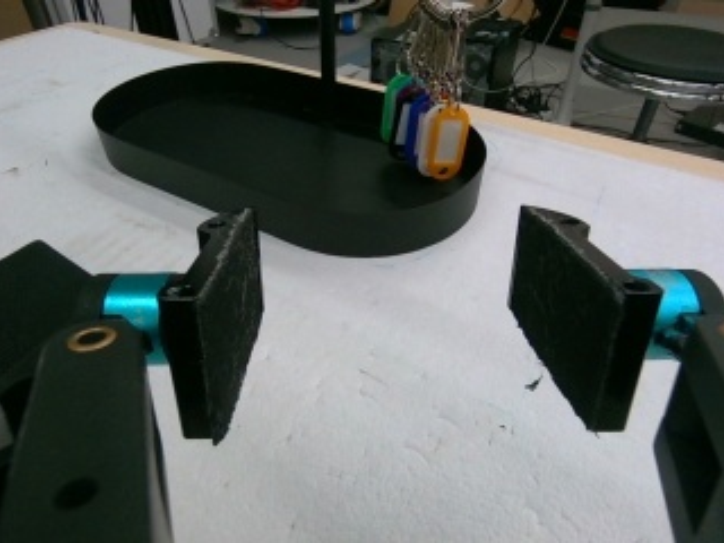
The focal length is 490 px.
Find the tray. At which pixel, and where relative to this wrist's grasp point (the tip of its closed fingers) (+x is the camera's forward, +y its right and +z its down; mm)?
(209, 136), offset (266, -124, -111)

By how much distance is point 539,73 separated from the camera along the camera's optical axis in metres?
2.238

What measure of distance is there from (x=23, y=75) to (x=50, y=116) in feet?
0.415

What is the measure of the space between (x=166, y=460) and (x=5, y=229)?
203 millimetres

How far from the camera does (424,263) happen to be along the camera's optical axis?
0.269m

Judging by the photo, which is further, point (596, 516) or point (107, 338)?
point (596, 516)

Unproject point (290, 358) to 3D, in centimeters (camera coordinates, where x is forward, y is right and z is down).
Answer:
(21.9, -3.2, 3.9)

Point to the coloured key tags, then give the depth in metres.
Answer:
(424,130), 0.300 metres

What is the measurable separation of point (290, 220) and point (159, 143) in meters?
0.168

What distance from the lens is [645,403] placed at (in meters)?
0.204

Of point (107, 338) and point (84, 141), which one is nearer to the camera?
point (107, 338)

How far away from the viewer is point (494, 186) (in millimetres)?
330

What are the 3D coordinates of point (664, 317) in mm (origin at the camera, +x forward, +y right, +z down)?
(82, 50, 8)

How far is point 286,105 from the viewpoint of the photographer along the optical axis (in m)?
0.415

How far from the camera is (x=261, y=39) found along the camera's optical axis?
102.77 inches

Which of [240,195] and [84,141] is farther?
[84,141]

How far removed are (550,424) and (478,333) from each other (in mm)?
51

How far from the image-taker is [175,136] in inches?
14.88

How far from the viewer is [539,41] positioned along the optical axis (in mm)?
2507
